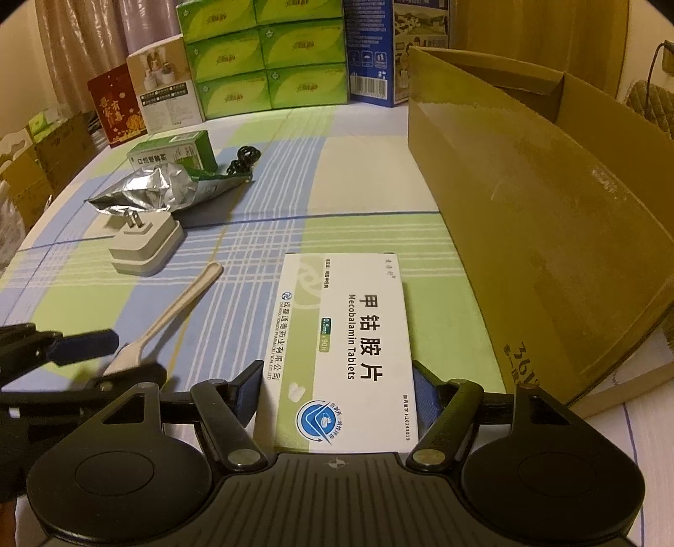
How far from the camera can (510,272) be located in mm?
145

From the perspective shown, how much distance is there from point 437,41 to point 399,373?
62.2 centimetres

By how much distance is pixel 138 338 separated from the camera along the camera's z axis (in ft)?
0.661

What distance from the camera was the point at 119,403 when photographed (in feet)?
0.224

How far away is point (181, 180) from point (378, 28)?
1.232 ft

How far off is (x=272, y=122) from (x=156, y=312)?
1.194 feet

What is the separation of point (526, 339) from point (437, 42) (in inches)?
23.44

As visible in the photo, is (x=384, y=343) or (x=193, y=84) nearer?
(x=384, y=343)

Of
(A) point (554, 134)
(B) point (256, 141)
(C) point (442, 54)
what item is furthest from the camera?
(B) point (256, 141)

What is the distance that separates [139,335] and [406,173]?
29.4 centimetres

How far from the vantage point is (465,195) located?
0.642 ft

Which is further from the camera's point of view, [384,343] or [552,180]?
[384,343]

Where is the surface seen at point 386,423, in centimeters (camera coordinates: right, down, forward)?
(2.0, 5.1, 11.5)

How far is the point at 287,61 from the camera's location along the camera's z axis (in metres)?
0.411

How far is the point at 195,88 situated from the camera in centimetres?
44.1

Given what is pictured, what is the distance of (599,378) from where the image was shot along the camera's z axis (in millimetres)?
77

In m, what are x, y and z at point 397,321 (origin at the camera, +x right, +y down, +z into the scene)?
(0.030, 0.014, 0.149)

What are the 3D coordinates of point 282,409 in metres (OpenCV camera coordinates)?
(-0.021, 0.047, 0.120)

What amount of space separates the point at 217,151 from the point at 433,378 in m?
0.412

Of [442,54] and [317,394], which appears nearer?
[317,394]

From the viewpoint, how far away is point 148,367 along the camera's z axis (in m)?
0.157

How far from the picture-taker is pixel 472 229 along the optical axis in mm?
193

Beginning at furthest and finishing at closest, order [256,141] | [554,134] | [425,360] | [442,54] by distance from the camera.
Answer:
[256,141], [442,54], [425,360], [554,134]
